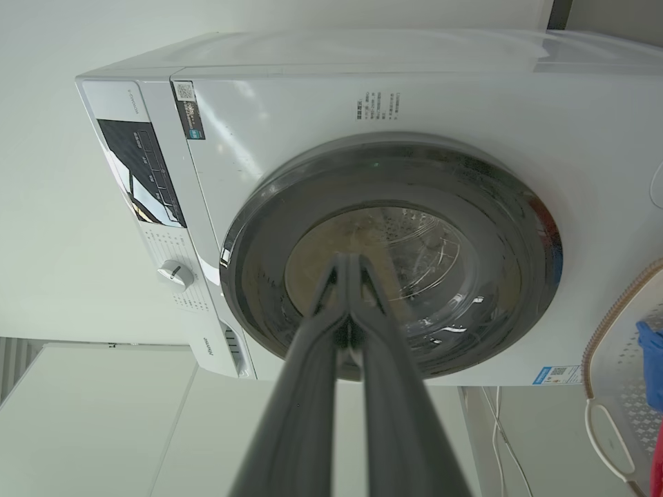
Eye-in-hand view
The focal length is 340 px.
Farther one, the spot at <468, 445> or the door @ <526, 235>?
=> The spot at <468, 445>.
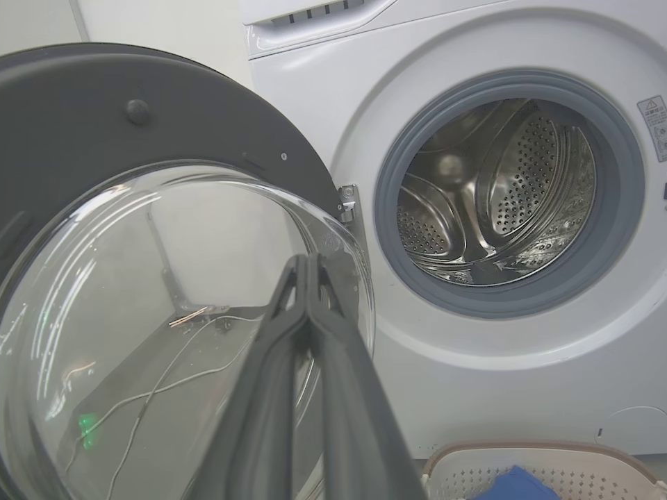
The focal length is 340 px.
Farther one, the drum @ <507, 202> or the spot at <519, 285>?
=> The drum @ <507, 202>.
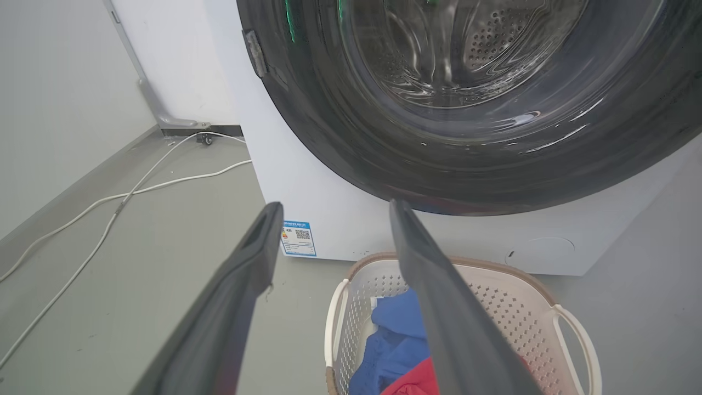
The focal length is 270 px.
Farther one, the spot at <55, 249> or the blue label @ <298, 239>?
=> The spot at <55, 249>.
